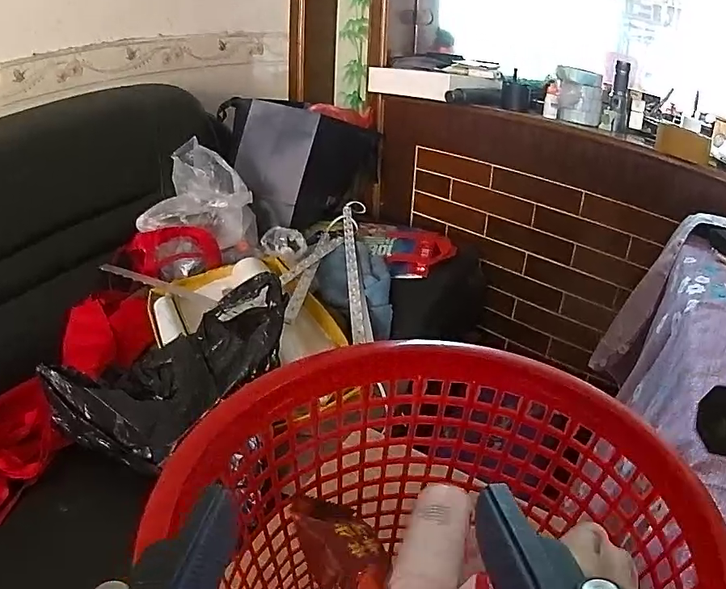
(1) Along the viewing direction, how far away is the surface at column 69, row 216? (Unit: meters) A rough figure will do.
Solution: 0.79 m.
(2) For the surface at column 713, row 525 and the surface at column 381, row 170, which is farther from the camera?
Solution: The surface at column 381, row 170.
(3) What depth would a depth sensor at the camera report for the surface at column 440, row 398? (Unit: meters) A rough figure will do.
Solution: 0.22 m.
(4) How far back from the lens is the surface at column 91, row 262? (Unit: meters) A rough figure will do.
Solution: 0.82 m.
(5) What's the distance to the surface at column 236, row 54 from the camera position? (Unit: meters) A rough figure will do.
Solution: 1.30 m.
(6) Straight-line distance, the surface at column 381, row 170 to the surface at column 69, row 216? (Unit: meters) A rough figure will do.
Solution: 0.70 m.
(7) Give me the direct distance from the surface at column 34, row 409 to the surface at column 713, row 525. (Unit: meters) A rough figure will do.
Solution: 0.80 m.
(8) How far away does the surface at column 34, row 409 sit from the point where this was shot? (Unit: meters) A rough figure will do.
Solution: 0.62 m.
